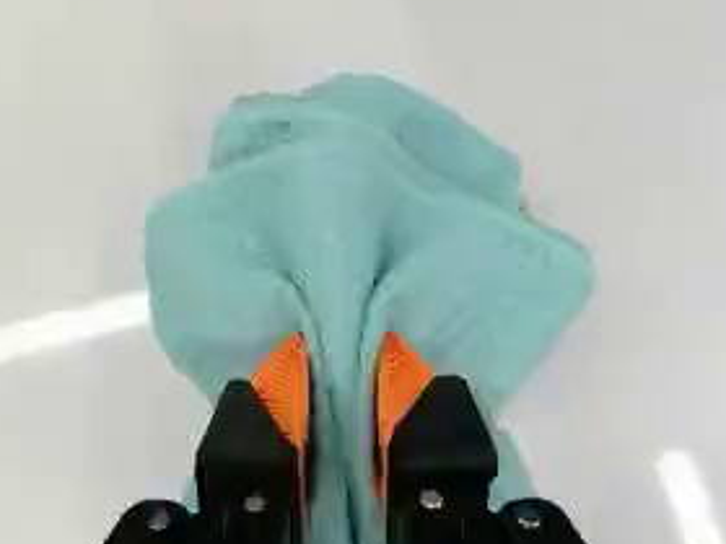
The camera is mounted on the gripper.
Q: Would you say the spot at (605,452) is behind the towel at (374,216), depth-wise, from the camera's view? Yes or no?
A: yes
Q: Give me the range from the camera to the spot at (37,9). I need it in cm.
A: 32.6 cm
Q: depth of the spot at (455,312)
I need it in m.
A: 0.194 m
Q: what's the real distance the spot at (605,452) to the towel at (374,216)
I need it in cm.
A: 18.0 cm
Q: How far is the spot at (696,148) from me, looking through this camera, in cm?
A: 31.9 cm
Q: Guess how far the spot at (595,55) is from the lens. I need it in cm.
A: 32.7 cm
